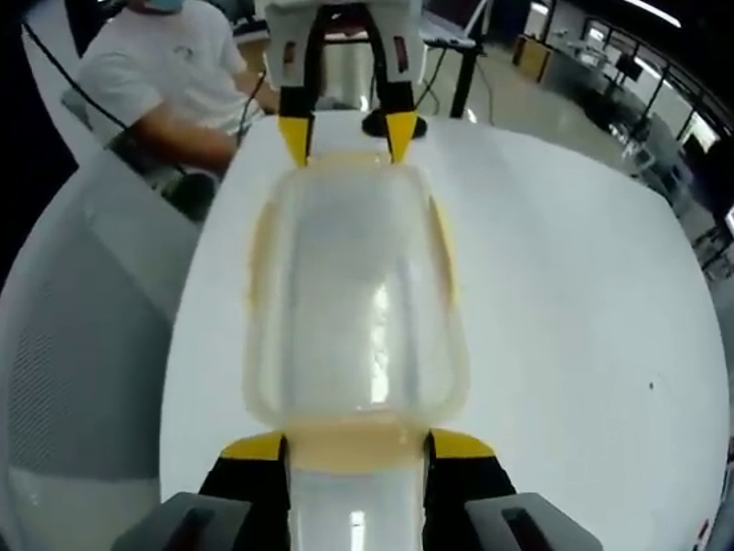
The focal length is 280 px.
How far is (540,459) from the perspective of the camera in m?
0.182

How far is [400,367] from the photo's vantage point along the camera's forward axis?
19.1cm

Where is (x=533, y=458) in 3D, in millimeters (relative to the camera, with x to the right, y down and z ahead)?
(156, 162, 184)

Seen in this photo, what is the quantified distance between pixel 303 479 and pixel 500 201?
1.260 ft

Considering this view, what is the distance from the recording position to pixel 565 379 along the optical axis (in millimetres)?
222

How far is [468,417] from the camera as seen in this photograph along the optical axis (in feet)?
0.675

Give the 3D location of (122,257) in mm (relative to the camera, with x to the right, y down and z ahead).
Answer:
(-243, -25, 205)

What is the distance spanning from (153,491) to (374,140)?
53.5cm

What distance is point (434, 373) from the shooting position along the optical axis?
19.4cm

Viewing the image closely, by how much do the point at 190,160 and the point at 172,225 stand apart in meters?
0.310

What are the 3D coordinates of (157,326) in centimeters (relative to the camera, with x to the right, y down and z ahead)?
(-22.3, 5.0, 23.7)

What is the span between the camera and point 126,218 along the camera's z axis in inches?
8.28

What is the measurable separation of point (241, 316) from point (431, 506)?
0.752 ft

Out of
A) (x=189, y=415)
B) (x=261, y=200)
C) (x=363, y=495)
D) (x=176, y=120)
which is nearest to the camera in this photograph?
(x=363, y=495)

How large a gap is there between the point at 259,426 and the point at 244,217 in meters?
0.229

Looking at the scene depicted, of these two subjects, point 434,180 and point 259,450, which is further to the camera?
point 434,180

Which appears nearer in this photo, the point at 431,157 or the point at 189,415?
the point at 189,415

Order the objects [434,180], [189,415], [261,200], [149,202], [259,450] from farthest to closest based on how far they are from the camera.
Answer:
[434,180] > [261,200] > [149,202] > [189,415] > [259,450]

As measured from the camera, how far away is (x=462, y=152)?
15.51 inches

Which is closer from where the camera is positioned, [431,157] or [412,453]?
[412,453]

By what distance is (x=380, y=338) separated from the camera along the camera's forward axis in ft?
0.651

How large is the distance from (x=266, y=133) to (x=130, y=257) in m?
0.295

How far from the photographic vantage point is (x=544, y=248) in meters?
0.306
